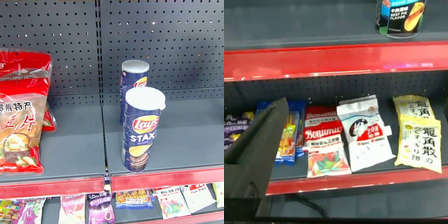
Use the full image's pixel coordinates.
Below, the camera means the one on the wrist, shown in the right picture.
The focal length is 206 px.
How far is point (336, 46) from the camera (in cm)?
27.7
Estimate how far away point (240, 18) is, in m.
0.34
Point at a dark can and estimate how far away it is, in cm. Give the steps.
Pixel: (401, 17)
Edge pixels: (376, 19), (422, 19)
Apparent span = 422 - 376 = 46 px
Actual span ≈ 6.1 cm
Distance from the camera = focal length * actual span / apparent span = 206 * 6.1 / 46 = 27.3 cm
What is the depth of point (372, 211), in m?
0.90
